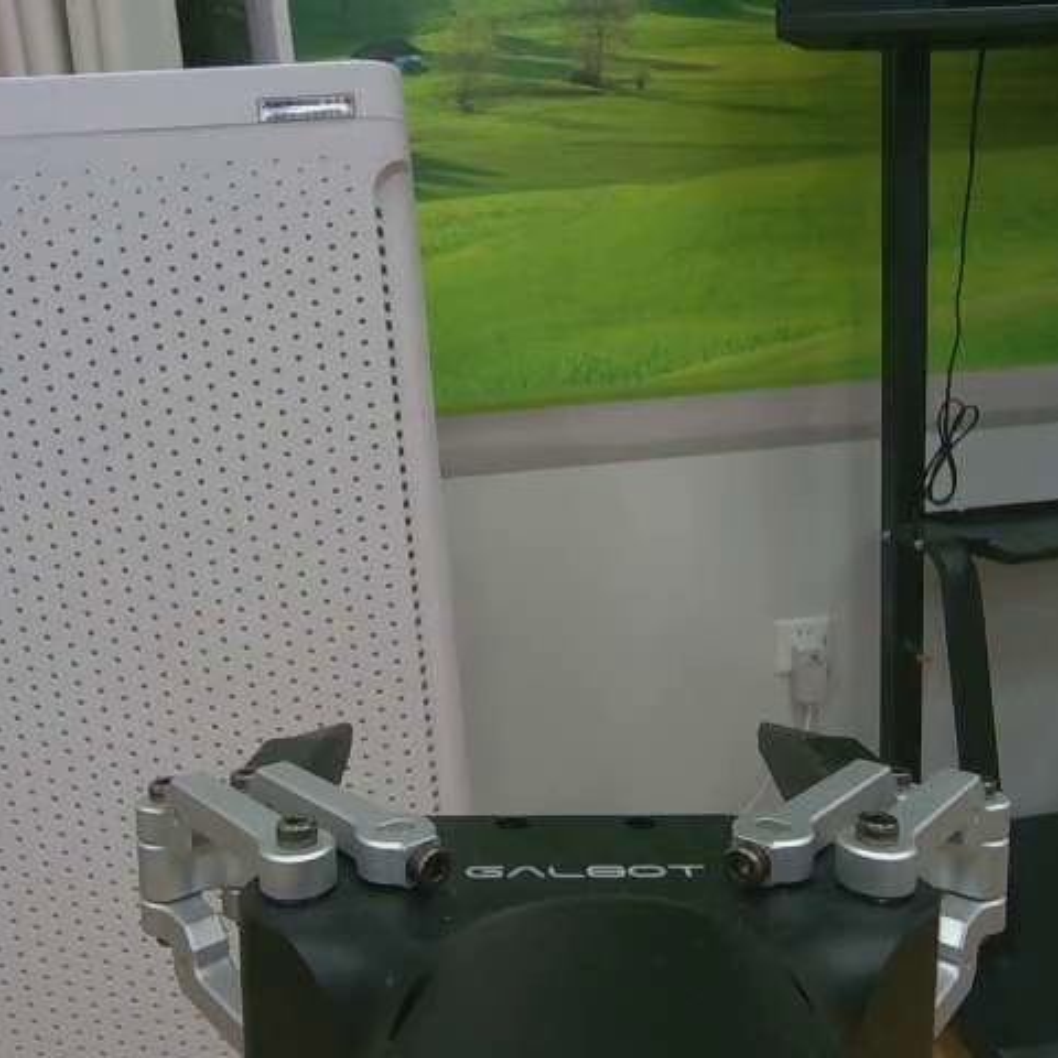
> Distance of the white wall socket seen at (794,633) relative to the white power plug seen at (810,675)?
65 mm
